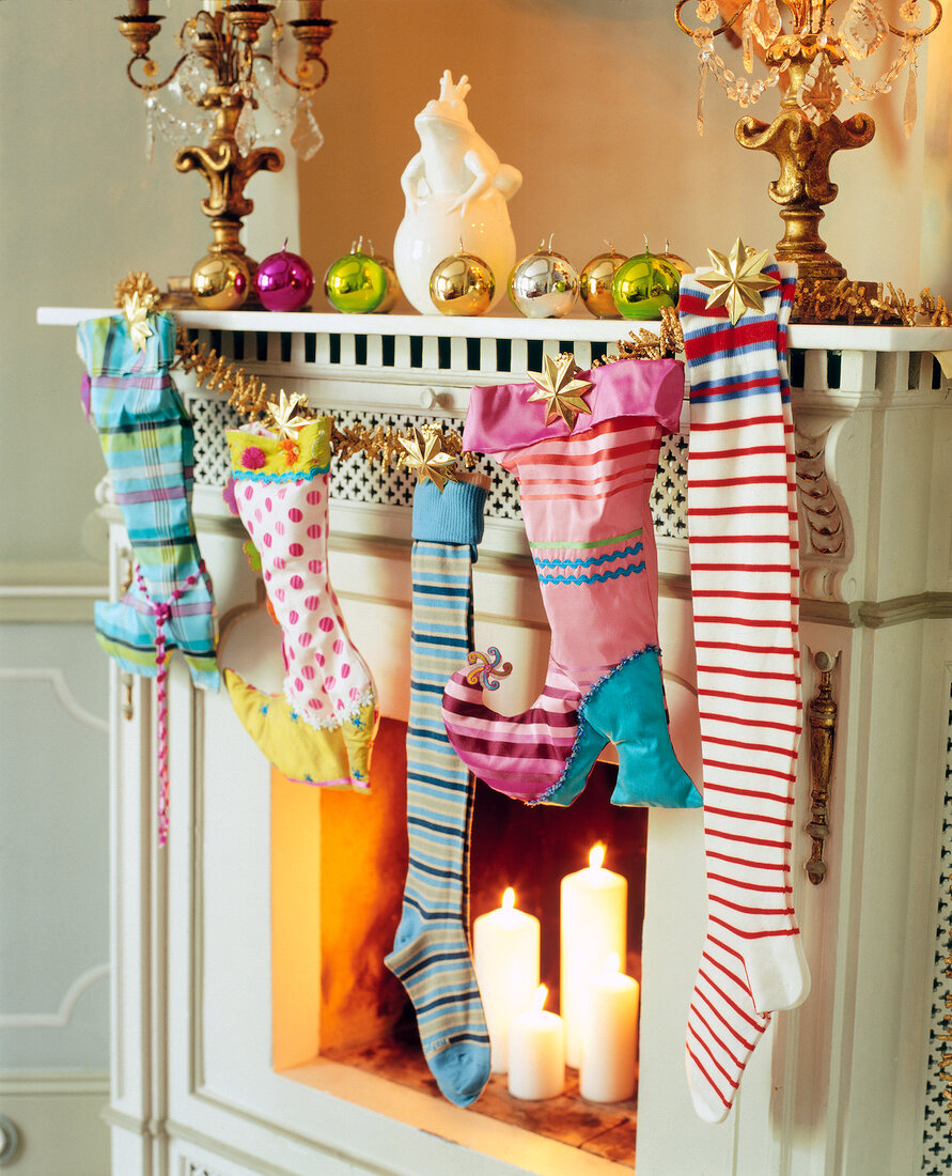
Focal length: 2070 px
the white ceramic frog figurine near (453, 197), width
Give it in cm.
10.5 centimeters
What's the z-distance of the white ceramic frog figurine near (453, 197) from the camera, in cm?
209.0 centimeters
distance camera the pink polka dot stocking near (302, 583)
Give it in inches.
84.9 inches
